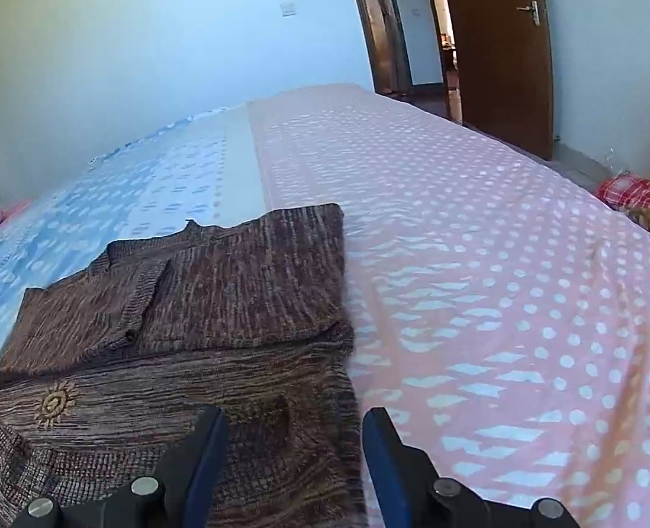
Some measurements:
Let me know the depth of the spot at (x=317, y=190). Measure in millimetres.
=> 450 mm.
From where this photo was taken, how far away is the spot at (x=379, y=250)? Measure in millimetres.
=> 317 mm.
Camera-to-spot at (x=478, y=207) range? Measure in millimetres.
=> 350 mm.
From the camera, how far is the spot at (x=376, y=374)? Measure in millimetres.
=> 212 mm.
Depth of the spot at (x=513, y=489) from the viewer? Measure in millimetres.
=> 138 mm.
